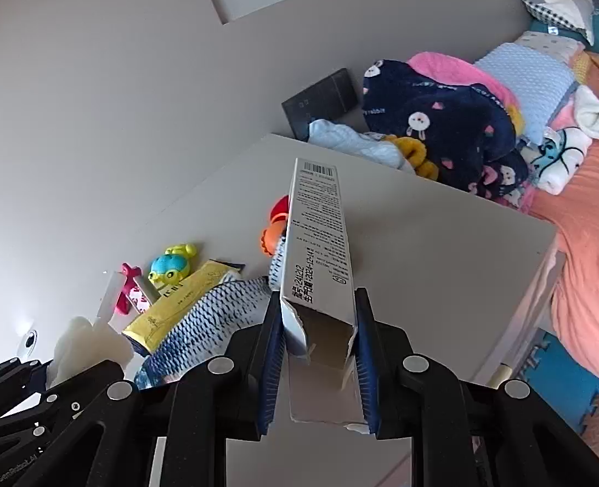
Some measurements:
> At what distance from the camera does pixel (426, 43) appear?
Approximately 73.3 centimeters.
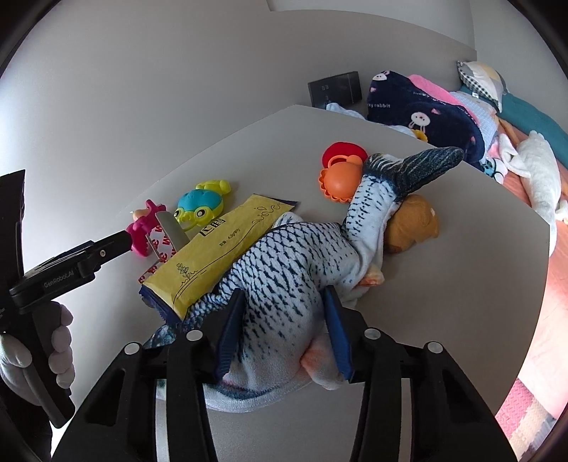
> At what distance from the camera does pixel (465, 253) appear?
Approximately 13.0 centimeters.
